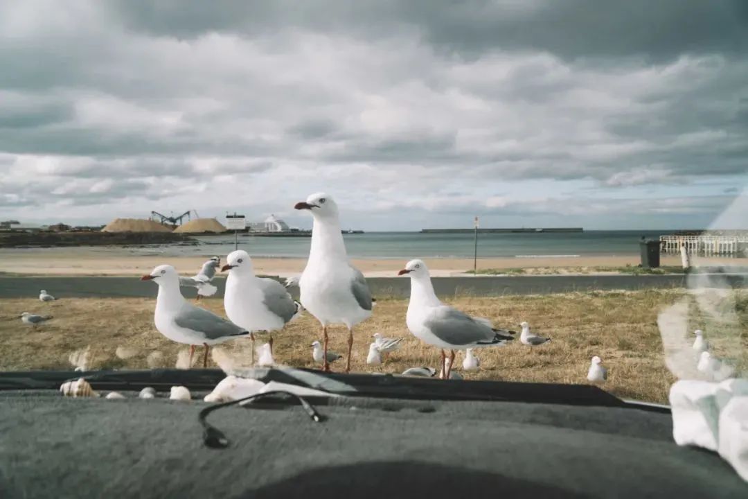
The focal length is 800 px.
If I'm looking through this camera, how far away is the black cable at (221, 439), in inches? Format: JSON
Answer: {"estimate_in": 43.4}
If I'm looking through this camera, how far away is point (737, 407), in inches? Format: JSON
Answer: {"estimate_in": 42.8}
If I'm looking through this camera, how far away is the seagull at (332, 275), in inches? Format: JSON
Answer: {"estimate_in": 61.4}
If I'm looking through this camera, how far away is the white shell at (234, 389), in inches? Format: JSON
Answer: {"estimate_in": 55.1}
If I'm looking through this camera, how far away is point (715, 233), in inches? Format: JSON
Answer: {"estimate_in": 57.5}
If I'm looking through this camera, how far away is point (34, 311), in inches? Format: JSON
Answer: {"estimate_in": 75.0}
